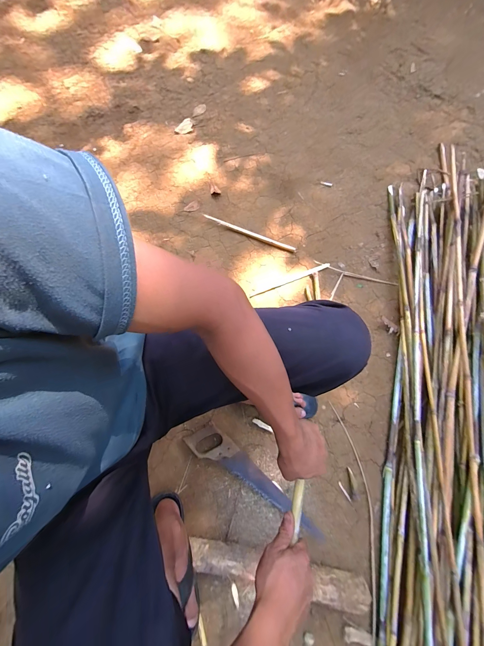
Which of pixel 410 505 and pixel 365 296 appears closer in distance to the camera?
pixel 410 505

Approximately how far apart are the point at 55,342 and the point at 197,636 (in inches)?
32.66

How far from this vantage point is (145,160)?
3.713ft

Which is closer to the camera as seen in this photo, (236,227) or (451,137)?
(236,227)

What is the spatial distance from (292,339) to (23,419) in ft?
0.995

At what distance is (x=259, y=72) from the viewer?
1318mm

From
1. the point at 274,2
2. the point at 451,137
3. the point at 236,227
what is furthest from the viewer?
the point at 274,2

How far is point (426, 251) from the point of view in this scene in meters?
0.948

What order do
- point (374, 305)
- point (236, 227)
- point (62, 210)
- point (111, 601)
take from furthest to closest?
point (236, 227), point (374, 305), point (111, 601), point (62, 210)

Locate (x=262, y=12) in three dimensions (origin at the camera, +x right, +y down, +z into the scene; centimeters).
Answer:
(11.5, -174.6, 152.0)

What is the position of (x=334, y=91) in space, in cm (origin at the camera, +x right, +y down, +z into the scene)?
(44.3, -111.6, 130.1)

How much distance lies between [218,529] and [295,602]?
1.381 ft

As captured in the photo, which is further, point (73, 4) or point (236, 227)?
point (73, 4)

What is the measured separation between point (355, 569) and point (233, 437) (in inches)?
17.33

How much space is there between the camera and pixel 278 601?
34.7 centimetres

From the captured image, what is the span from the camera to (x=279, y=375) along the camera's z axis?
0.330 m

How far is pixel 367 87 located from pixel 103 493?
1.829 metres

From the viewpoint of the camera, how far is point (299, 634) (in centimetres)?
66.1

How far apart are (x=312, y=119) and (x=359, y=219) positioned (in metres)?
0.574

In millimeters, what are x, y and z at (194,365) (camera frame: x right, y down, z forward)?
(-75, 66, 425)

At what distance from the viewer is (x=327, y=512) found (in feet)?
2.396

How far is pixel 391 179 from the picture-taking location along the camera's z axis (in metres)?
1.097

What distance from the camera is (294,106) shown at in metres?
1.255
